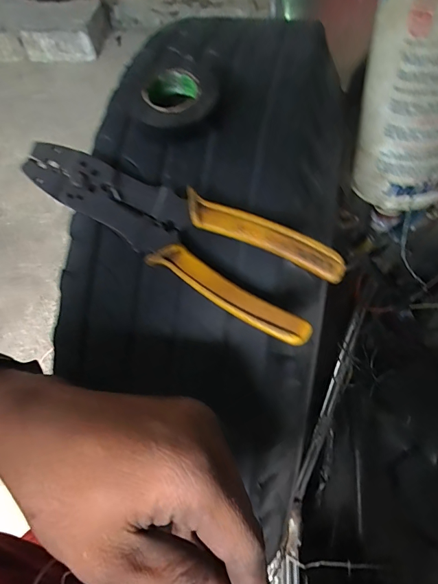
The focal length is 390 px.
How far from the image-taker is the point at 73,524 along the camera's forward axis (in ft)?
0.509

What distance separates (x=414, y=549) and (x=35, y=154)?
0.833m

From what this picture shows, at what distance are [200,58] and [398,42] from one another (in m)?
0.145

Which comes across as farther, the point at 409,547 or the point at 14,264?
the point at 14,264

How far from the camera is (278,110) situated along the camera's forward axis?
0.282 m

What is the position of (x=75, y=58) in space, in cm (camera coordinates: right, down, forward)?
(-82.0, -133.3, 225.0)

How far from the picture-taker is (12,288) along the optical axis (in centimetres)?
168.9

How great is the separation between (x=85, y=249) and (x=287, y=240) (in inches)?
5.33

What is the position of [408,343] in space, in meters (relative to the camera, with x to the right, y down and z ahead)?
(0.404, 0.111, 0.843)

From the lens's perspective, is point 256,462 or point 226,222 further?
point 256,462

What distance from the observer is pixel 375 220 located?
0.404 m

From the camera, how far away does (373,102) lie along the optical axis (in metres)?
0.301

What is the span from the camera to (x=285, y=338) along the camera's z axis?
22.1cm

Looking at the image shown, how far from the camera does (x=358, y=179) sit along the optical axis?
351 mm

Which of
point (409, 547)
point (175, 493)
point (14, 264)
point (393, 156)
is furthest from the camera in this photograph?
point (14, 264)

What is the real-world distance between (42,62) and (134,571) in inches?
108.39

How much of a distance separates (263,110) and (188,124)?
0.057 m

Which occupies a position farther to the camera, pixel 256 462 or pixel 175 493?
pixel 256 462

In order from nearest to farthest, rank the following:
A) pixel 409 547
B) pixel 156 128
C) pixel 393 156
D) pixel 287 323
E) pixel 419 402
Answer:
pixel 287 323
pixel 156 128
pixel 393 156
pixel 409 547
pixel 419 402

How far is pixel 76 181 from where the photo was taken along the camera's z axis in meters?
0.266

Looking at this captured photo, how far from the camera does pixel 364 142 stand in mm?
329

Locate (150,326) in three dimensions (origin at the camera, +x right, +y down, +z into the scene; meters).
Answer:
(-0.045, 0.023, 0.260)

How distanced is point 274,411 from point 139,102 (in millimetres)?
231
